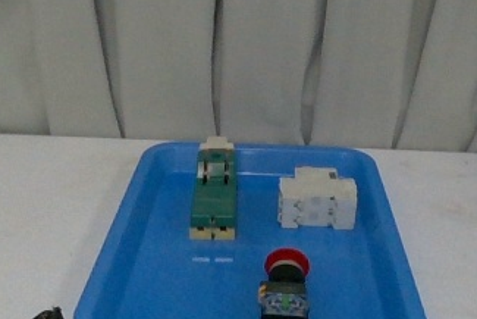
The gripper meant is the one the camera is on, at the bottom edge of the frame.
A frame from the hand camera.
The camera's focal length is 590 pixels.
Measured along the approach axis, the fingertips are short of the blue tray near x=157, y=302 by 0.301 metres.
To bring the tool in line with the blue tray, nudge it left.
